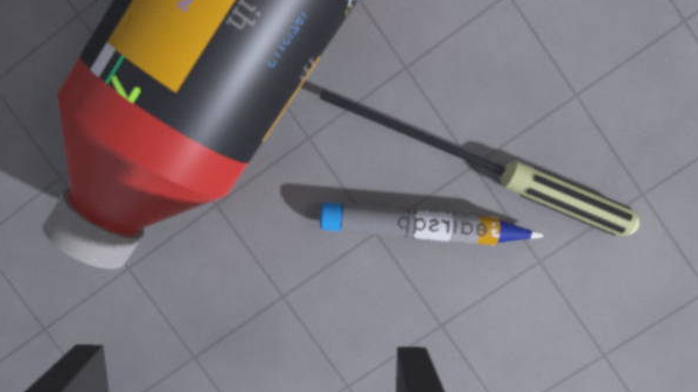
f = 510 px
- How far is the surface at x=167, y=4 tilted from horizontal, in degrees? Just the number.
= 10
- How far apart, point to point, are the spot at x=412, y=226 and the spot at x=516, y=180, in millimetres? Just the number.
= 42
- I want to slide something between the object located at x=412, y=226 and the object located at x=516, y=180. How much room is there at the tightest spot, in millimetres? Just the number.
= 10
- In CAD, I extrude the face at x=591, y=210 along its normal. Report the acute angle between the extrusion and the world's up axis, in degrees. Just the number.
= 9
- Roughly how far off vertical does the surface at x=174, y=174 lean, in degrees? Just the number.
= 51
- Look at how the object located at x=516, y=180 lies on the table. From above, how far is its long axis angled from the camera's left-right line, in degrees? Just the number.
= 23
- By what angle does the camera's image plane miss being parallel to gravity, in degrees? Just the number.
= 85
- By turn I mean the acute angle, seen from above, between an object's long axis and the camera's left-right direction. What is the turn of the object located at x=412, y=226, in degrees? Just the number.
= 5
